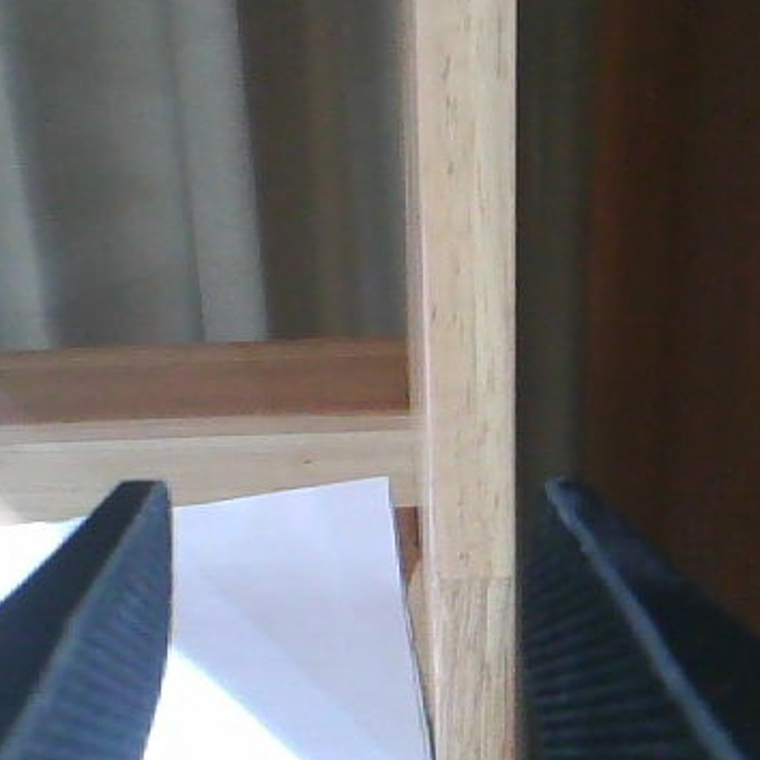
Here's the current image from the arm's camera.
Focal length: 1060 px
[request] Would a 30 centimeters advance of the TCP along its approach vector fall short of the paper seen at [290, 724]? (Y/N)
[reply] N
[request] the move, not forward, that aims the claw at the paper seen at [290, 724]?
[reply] left: 1.5 centimeters, then down: 13.5 centimeters
